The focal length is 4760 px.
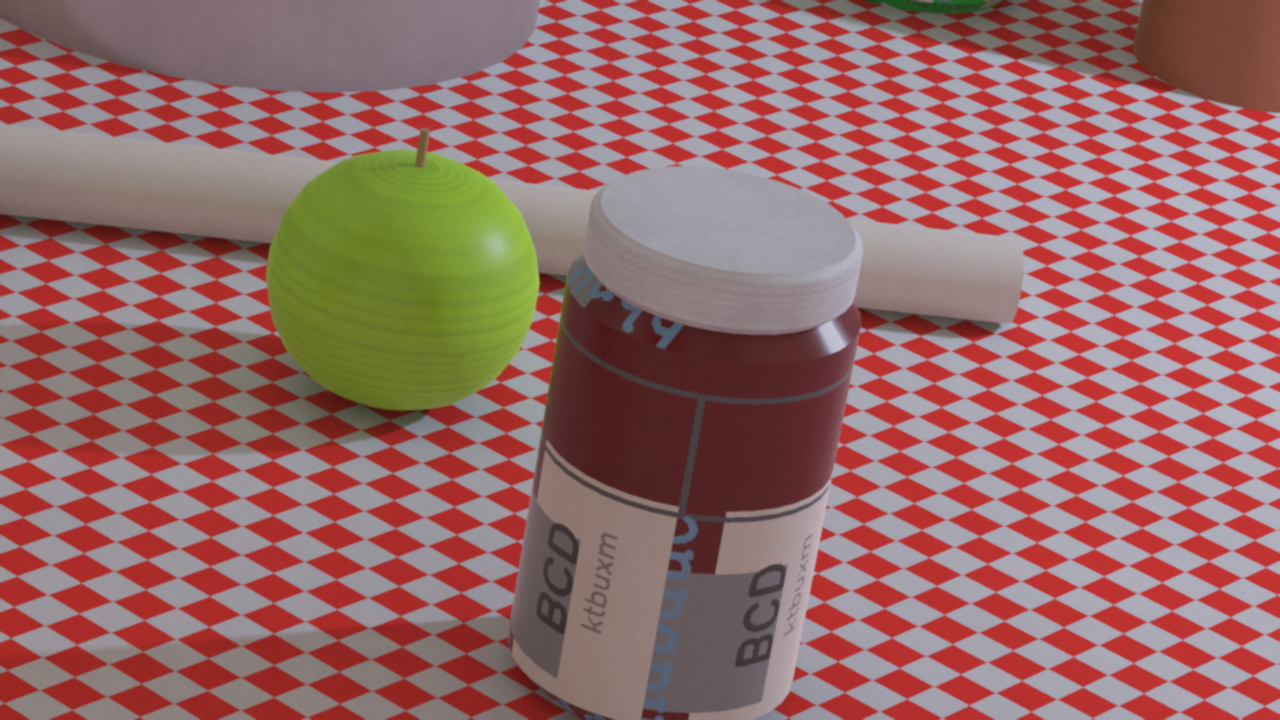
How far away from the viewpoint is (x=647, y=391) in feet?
3.515

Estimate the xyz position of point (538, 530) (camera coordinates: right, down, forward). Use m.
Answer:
(-0.024, 0.040, 1.107)

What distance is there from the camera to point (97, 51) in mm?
1439

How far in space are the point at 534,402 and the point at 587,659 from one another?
17.6 centimetres

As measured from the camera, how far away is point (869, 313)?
1356mm

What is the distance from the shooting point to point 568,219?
4.361ft

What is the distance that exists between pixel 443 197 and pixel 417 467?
70mm

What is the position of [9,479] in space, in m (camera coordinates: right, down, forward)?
(-0.156, 0.030, 1.179)

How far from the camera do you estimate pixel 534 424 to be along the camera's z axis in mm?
1255

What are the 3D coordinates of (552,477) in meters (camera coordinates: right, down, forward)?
(-0.020, 0.027, 1.099)

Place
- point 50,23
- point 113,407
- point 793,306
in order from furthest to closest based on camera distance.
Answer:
point 50,23 > point 113,407 > point 793,306

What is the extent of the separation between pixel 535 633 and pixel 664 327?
0.292 ft

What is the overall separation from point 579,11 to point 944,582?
1.262 feet

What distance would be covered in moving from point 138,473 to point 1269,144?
47.9 centimetres

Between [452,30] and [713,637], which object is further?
[452,30]

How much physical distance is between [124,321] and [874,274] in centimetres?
21.6

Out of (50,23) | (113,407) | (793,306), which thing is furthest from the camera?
(50,23)

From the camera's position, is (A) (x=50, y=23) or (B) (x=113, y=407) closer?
(B) (x=113, y=407)

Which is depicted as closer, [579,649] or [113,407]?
[579,649]

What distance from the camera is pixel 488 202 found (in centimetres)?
122.9

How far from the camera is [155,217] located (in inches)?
51.82

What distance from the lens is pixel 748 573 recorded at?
1092 mm

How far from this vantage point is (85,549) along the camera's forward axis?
1.152m
